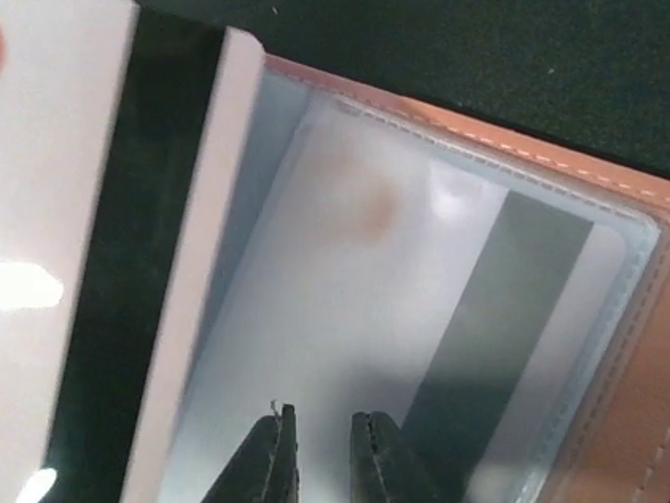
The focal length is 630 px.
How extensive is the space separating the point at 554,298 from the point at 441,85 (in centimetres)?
4.0

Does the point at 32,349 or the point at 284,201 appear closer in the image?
the point at 32,349

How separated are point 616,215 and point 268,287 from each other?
0.056 metres

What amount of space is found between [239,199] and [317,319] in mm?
27

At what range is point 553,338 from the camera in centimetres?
8.8

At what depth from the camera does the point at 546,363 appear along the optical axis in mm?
88

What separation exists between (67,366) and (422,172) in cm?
6.0

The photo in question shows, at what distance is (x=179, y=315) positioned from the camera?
0.287ft

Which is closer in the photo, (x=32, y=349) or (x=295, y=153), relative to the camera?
(x=32, y=349)

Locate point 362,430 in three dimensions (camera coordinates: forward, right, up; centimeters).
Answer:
(8.6, 0.4, -2.4)

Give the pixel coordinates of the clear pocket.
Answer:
(441,309)

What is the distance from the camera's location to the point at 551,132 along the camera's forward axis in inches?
3.80

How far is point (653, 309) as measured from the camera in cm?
8.4

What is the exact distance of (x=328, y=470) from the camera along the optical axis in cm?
10.2

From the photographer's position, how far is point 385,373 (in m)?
0.099

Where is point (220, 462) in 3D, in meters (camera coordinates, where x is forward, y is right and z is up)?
(0.110, -0.020, -0.037)

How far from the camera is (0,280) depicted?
8.2 centimetres
